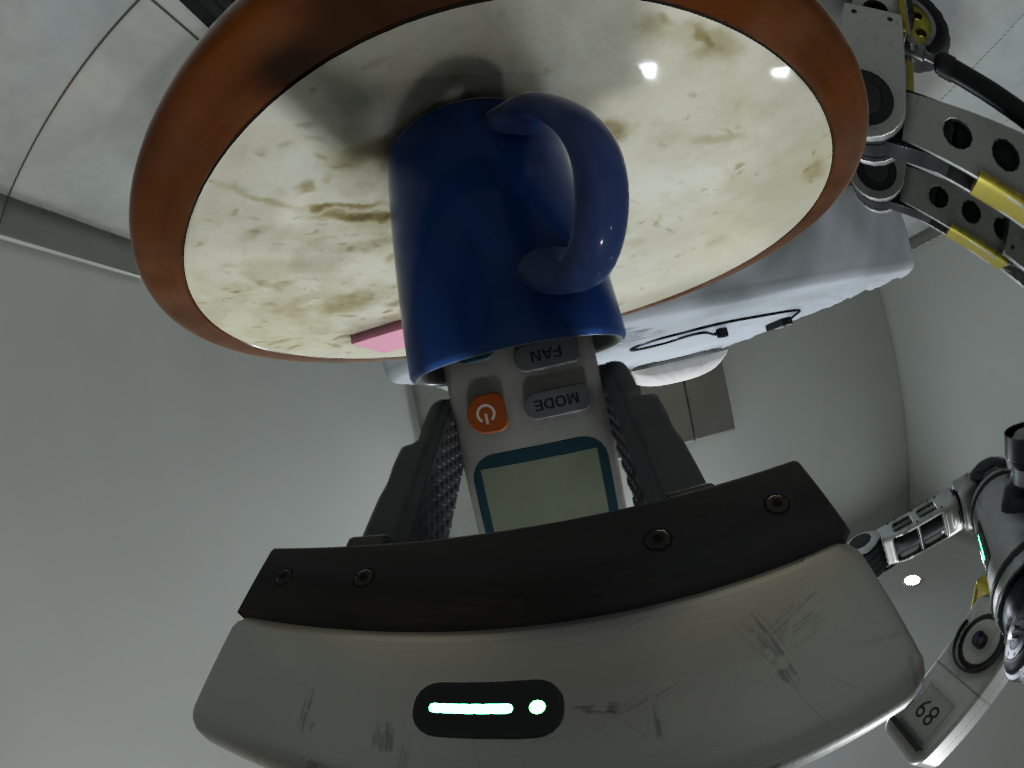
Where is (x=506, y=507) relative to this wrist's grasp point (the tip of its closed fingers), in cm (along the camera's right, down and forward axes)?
(-0.9, 3.7, -1.5)

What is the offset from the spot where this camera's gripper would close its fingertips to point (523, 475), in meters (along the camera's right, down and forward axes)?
(-0.003, 0.025, -0.015)

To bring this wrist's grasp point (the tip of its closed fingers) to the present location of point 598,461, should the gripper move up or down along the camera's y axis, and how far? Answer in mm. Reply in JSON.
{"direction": "down", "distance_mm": 19}

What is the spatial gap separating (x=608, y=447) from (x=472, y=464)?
4.9cm

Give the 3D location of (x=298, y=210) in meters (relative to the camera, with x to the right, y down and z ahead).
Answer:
(-0.102, -0.083, 0.157)

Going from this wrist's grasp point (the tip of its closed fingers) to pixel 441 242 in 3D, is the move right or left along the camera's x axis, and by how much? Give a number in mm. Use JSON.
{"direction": "left", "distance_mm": 28}

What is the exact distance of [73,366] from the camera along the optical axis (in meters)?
0.476

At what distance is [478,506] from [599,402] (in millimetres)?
57

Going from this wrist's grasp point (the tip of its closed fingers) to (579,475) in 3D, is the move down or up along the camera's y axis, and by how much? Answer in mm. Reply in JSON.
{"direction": "down", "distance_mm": 24}

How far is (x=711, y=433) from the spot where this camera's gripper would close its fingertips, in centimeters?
280.0

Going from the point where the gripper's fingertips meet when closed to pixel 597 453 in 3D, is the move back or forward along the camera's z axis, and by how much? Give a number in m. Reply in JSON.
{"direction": "back", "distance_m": 0.019}

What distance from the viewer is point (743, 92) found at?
4.74 inches

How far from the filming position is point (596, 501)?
13.2 centimetres

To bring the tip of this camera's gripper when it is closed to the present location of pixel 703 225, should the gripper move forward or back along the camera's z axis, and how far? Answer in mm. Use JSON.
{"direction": "forward", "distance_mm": 122}

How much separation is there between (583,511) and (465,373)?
0.065m

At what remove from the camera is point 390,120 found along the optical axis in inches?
4.71

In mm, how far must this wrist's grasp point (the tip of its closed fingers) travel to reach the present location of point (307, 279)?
181

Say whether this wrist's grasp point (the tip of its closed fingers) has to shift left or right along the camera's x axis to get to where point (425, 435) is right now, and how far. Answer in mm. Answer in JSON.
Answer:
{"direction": "left", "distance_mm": 36}

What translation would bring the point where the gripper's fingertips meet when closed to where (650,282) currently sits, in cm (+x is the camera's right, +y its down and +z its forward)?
(15.1, -12.3, 27.0)

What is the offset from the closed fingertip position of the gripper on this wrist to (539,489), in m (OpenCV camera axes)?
(0.002, 0.030, -0.017)
